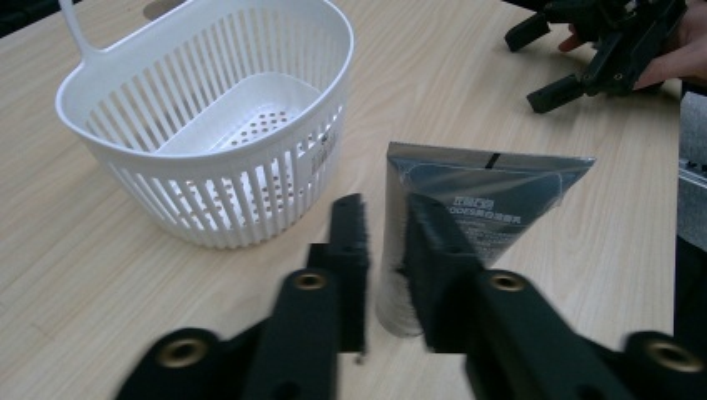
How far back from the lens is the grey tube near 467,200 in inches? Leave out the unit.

3.7

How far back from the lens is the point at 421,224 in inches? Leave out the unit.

3.4

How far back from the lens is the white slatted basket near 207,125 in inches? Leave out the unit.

10.6

